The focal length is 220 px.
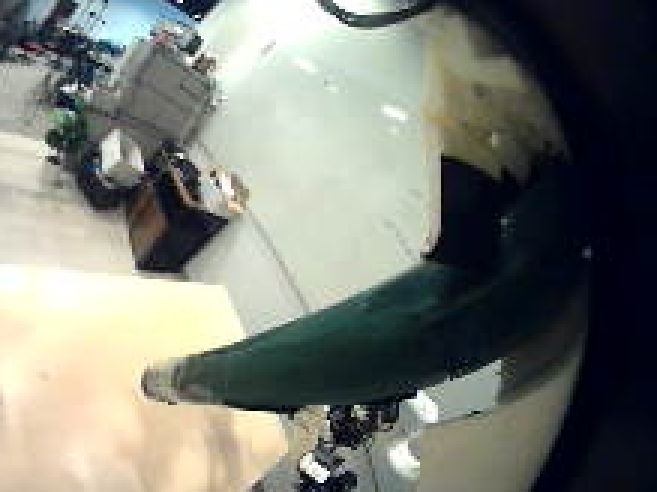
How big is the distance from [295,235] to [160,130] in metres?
1.555

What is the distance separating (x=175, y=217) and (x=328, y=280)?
1074 millimetres

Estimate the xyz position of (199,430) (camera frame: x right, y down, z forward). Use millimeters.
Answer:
(-270, 499, 414)

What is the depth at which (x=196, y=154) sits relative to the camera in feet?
5.946

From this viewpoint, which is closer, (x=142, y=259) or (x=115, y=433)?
(x=115, y=433)

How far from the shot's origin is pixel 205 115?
6.059 feet

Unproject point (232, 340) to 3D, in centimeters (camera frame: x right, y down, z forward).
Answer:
(-33.6, 36.8, 77.3)

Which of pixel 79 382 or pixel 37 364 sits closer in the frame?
pixel 37 364

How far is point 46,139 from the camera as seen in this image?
1.916ft

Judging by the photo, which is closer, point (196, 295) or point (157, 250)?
point (196, 295)

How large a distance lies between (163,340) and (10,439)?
47.3 cm

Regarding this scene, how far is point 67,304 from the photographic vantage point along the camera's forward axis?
25.0cm

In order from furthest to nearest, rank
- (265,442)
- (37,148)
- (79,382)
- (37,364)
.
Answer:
(37,148) → (265,442) → (79,382) → (37,364)

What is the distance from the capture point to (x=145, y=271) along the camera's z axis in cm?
130.0

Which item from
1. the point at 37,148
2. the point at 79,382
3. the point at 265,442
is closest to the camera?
the point at 79,382

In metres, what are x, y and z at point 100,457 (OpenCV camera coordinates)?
(-0.351, 0.423, 0.152)

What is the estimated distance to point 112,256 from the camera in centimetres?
108.2

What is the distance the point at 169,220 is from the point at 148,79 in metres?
1.224

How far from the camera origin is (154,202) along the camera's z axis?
1277 millimetres

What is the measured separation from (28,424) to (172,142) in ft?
6.532

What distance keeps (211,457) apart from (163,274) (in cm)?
154.0

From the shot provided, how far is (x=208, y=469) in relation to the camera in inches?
14.35

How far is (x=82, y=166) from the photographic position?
3.349ft
